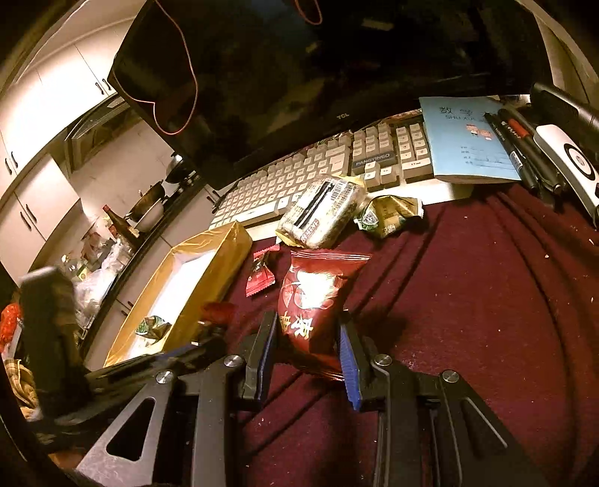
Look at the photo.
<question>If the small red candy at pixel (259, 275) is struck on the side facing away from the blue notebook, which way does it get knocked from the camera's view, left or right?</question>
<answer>right</answer>
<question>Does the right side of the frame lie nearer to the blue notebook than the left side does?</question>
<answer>yes</answer>
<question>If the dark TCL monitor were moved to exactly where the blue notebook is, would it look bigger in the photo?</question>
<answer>yes</answer>
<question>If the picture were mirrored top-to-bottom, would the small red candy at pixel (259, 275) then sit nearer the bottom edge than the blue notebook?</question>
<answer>no</answer>
